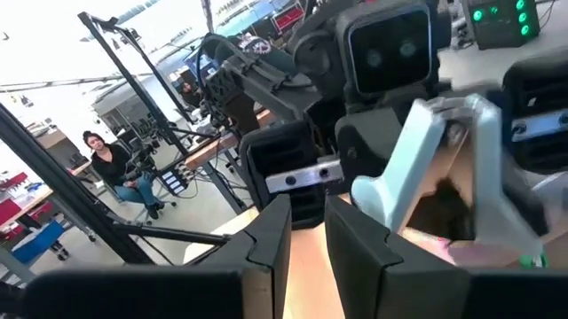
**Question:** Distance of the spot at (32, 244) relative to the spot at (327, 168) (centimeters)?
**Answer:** 473.3 cm.

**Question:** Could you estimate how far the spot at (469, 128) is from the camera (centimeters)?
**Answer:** 7.5 cm.

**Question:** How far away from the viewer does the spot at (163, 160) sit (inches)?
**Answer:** 85.4 in.

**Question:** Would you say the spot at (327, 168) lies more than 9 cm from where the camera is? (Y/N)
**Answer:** Y.

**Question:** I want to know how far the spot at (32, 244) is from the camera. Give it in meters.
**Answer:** 3.555 m.

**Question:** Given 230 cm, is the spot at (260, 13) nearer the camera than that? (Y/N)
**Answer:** N.

